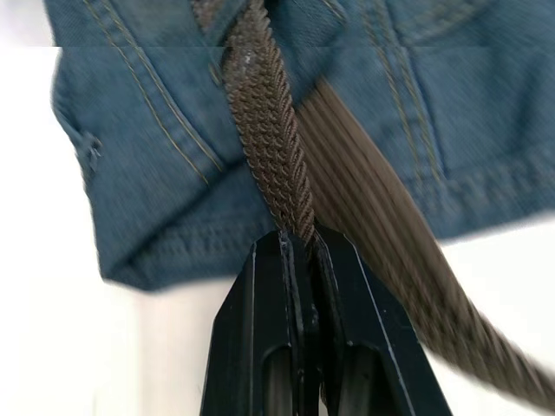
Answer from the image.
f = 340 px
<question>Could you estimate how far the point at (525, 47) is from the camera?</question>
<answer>11.8 cm.</answer>
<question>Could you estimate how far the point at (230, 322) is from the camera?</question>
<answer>6.0 cm.</answer>
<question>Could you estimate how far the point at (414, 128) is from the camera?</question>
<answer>11.7 cm.</answer>
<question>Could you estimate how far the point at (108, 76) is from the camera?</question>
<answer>14.8 cm.</answer>
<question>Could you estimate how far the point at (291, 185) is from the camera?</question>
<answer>9.3 cm.</answer>
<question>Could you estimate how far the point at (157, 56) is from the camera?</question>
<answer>14.0 cm.</answer>
